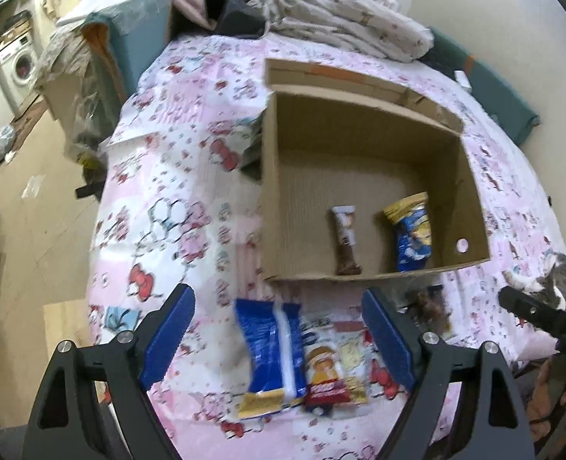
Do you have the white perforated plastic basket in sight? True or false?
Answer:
false
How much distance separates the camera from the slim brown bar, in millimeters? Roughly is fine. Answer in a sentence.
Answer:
Measured from the camera, the slim brown bar is 278 millimeters away.
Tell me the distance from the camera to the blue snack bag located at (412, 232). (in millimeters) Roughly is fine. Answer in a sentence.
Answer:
From the lens, the blue snack bag located at (412, 232) is about 276 millimeters away.
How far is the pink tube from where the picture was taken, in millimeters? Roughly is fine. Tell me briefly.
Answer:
This photo doesn't show any pink tube.
